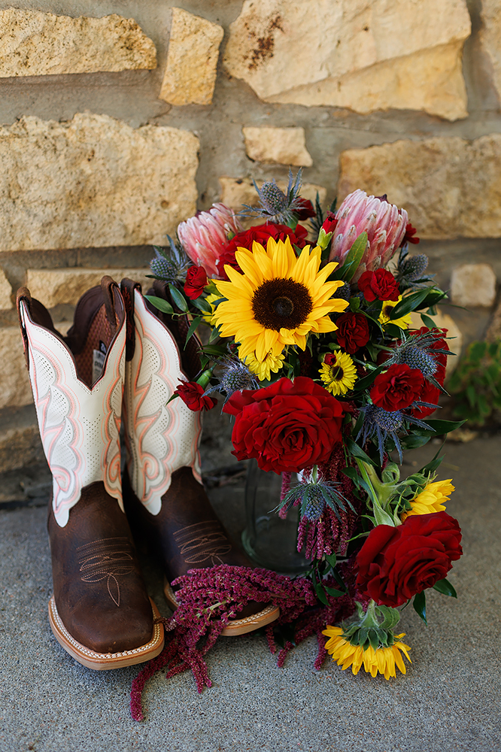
What's the depth of the pair of cowboy boots at pixel (92, 472) in this frame in cm? A rough figure will do.
Answer: 67
the depth at the bouquet of flowers at pixel (329, 395) in cm? A rough figure will do.
Answer: 57
what is distance of the white leather boot shaft at pixel (76, 416) to the camera
Give it in cm. A rough figure will do.
Answer: 65
In the actual world, the bouquet of flowers at pixel (329, 395) is how far from the white leather boot shaft at pixel (76, 416) in cm? A rough figure will do.
Answer: 24
